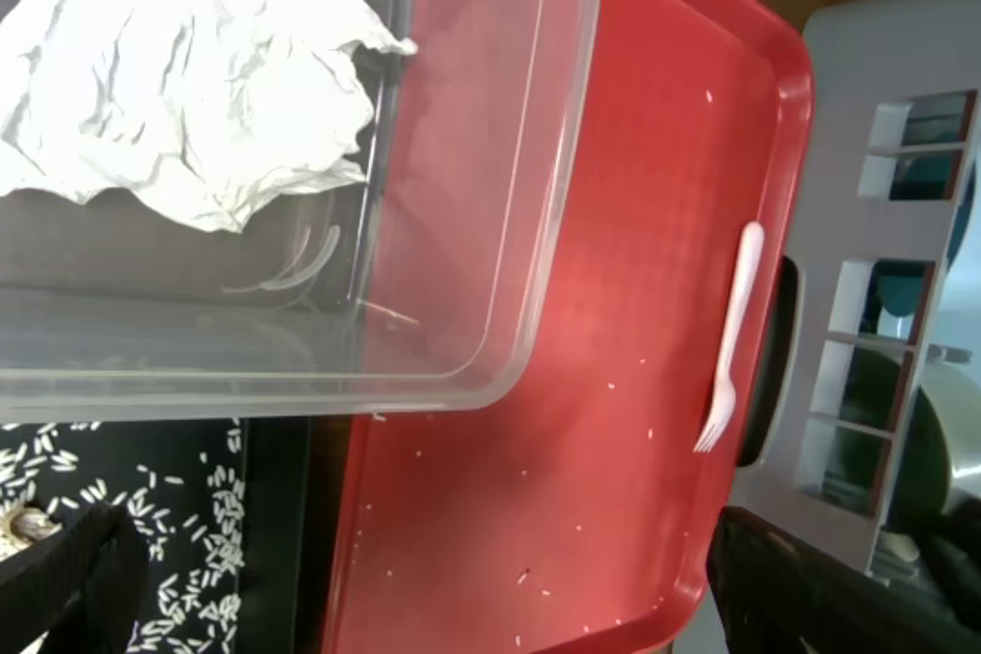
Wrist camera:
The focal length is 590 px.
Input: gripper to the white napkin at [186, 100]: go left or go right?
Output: Going by the photo, left.
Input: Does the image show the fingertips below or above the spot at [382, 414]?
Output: The fingertips appear below the spot at [382, 414] in the image.
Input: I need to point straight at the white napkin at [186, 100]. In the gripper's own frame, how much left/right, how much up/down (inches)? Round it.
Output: In the end effector's frame, pointing the fingers straight at the white napkin at [186, 100] calls for a shift of 3 in left and 2 in up.
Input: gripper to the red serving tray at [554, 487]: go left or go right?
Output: Going by the photo, right.
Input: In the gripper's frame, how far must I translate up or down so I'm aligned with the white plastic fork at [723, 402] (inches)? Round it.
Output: Move the gripper 6 in down.
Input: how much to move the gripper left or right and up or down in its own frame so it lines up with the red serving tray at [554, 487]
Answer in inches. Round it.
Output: It's 3 in right and 6 in down in the gripper's frame.
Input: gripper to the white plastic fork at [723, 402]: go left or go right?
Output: Going by the photo, right.
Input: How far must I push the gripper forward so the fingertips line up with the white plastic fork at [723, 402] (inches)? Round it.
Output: About 10 in.
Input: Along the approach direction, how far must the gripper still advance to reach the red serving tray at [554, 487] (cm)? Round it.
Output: About 19 cm along the axis.
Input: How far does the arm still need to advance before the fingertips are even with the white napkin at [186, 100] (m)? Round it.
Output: Looks like 0.13 m.
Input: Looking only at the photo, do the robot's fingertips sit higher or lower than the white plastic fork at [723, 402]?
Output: The robot's fingertips are lower in the photo.
